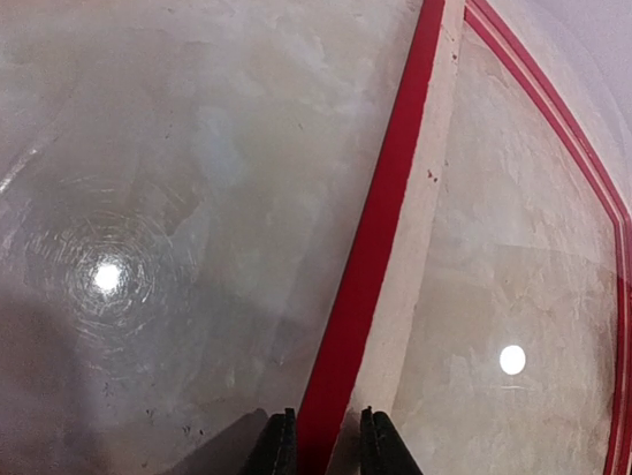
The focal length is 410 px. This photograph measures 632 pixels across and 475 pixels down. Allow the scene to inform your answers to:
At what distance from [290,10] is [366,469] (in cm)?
15.5

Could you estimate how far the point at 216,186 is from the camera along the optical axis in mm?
111

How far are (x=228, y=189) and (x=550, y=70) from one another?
0.372 meters

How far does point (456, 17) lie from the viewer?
0.609ft

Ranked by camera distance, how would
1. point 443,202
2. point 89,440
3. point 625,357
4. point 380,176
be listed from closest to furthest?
1. point 89,440
2. point 380,176
3. point 443,202
4. point 625,357

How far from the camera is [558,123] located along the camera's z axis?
0.283 meters

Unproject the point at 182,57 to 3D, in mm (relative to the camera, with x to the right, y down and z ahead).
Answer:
(-41, -55, 112)

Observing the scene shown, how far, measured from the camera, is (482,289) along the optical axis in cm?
17.3

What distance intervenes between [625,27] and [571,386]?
0.423 m

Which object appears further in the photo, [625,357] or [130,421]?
[625,357]

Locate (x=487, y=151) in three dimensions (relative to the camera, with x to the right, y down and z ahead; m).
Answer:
(0.093, -0.046, 0.204)

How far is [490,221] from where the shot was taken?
0.189 m

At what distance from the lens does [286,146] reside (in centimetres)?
12.7

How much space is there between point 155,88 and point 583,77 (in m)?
0.541

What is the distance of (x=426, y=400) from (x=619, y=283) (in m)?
0.316

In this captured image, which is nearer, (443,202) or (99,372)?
(99,372)

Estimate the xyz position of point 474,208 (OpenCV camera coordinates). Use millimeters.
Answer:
(75, -14, 183)

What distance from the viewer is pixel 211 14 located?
0.398 feet

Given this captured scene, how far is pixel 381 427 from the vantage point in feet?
0.270

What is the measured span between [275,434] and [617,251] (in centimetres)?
40.3

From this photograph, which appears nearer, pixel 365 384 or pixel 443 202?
pixel 365 384

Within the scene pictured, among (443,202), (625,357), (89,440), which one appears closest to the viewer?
(89,440)

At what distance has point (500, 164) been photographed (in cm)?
20.9
